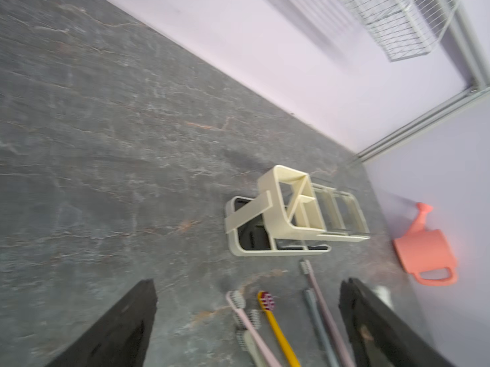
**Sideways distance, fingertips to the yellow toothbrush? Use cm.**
right: 3 cm

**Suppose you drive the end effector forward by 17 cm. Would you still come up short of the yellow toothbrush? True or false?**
false

